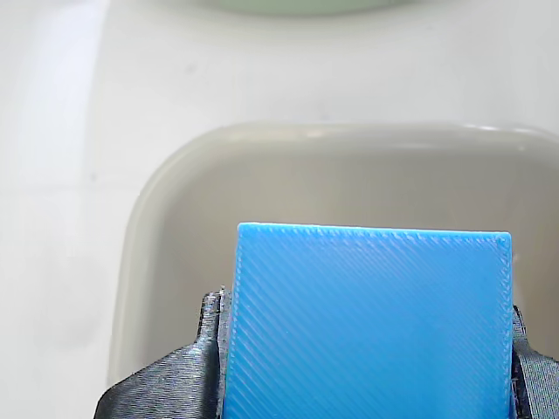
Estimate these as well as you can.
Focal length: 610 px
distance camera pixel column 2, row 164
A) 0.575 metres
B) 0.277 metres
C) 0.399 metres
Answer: B) 0.277 metres
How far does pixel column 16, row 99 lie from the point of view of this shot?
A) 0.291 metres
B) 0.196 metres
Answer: A) 0.291 metres
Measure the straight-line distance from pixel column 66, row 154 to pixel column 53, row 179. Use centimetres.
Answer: 1.4 centimetres
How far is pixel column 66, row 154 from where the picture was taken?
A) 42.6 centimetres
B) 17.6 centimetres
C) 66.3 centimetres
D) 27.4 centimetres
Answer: D) 27.4 centimetres
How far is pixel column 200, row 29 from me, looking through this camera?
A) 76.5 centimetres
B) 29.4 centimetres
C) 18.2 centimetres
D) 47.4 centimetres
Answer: B) 29.4 centimetres
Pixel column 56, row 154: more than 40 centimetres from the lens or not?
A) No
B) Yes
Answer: A) No
